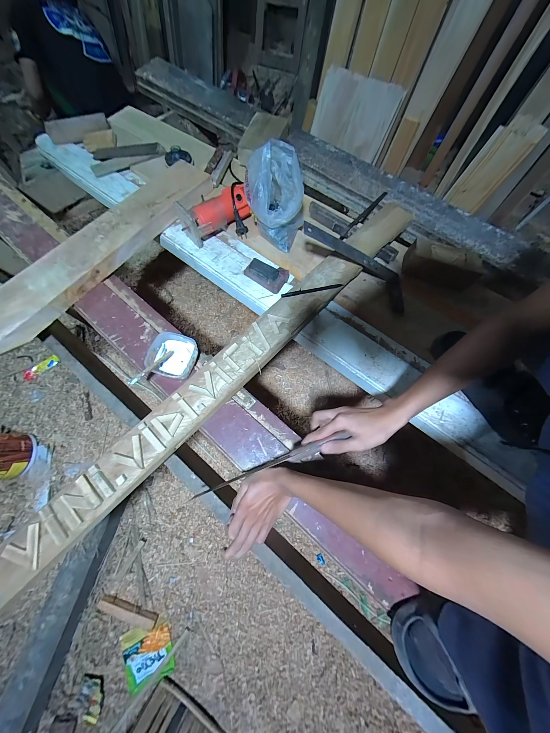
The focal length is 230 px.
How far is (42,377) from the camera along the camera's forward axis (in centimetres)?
114.0

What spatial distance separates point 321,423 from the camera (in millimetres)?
439

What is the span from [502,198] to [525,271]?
1.040 m

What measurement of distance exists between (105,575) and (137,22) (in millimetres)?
3145

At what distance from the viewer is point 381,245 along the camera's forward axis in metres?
0.611

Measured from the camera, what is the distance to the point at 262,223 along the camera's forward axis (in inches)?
24.45

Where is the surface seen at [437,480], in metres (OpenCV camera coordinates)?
(0.578, 0.406, 0.827)

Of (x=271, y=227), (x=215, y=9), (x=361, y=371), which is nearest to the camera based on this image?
(x=361, y=371)

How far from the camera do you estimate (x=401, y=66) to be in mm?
1092

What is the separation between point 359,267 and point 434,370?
0.329m

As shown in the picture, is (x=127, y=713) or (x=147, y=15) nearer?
(x=127, y=713)

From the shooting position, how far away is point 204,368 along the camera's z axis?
49.5 cm

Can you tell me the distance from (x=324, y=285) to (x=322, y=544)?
533 millimetres

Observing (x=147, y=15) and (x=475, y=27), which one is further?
(x=147, y=15)

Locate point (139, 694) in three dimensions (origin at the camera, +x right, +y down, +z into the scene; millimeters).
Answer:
(-455, 1104, 781)

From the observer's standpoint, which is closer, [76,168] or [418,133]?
[76,168]

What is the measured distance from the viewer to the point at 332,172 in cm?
77.1

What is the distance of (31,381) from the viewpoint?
3.731 feet

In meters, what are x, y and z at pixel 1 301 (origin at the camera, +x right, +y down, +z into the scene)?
(-0.620, -0.147, 0.526)

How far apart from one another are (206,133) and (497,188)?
4.930 ft

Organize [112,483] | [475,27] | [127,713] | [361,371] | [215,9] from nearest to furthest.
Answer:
1. [112,483]
2. [361,371]
3. [127,713]
4. [475,27]
5. [215,9]

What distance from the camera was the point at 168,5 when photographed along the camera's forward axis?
1332mm

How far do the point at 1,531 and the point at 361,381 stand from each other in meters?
1.476
